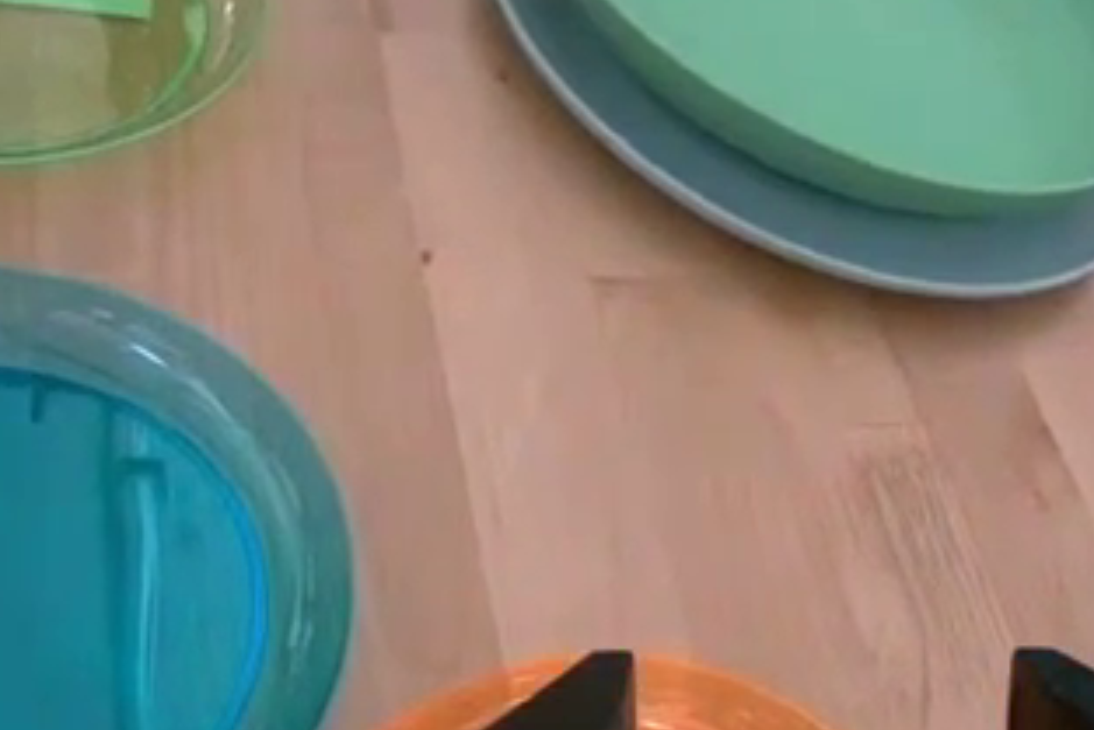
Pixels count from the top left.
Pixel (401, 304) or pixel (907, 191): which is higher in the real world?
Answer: Pixel (907, 191).
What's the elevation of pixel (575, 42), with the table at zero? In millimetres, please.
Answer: 23 millimetres.
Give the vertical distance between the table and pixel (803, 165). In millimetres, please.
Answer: 30 millimetres.
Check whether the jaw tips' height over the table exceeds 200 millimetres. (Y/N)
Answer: N.
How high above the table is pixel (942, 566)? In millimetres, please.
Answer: 0 millimetres.
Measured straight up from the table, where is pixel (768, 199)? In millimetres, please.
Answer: 19 millimetres.
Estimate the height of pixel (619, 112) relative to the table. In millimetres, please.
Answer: 20 millimetres.
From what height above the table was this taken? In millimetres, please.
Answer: 239 millimetres.
